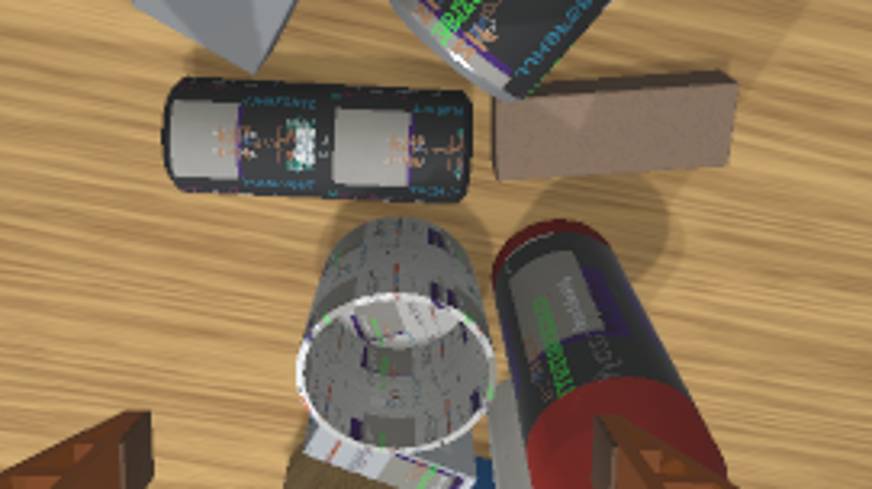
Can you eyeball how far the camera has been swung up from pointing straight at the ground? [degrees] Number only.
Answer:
29
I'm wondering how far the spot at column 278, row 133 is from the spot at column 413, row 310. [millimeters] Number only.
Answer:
140
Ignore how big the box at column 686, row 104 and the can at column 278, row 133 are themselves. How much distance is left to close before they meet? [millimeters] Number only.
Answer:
11
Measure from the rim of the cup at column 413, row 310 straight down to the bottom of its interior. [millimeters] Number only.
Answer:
74
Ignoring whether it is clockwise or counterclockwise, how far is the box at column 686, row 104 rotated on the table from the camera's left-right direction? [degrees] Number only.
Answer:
3
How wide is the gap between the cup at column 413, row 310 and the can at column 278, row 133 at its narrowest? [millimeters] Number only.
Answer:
22
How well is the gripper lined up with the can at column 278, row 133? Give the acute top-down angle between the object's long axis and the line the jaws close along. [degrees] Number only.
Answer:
3
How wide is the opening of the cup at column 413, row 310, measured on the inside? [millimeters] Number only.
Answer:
85
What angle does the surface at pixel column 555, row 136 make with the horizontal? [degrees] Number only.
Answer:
0
